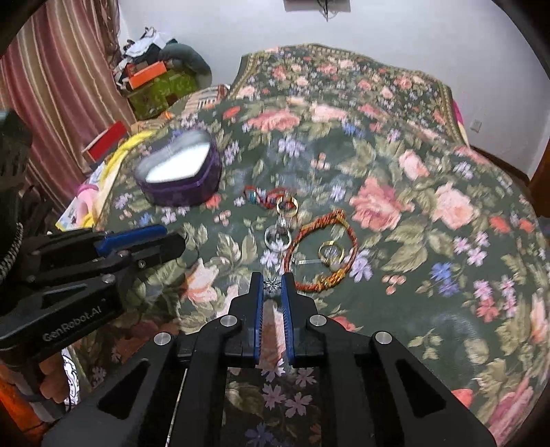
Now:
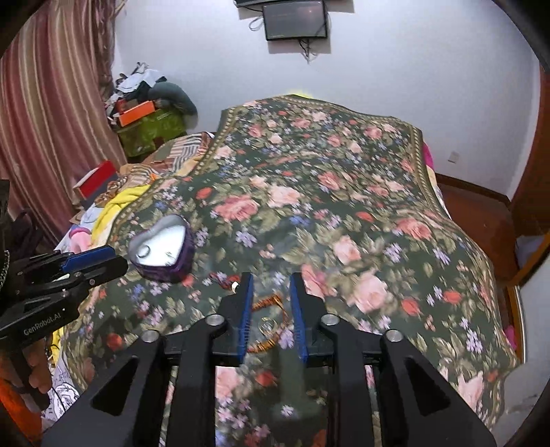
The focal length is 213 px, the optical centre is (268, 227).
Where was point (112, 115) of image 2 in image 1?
[121, 80]
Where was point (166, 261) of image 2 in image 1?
[184, 175]
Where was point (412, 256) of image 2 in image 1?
[482, 176]
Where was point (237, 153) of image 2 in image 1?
[261, 92]
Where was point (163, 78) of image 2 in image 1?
[174, 40]
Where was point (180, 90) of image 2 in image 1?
[192, 50]
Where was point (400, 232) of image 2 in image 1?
[463, 154]
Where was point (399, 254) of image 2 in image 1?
[471, 171]
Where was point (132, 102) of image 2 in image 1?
[141, 64]
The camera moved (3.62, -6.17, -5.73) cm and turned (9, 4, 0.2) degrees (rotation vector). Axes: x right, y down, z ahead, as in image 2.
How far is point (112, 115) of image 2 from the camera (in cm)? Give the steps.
In image 1: (121, 80)
Lens distortion: too large to triangulate
Depth ≈ 120.1 cm
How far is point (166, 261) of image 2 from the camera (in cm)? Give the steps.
In image 1: (184, 175)
Lens distortion: too large to triangulate
Depth ≈ 24.5 cm
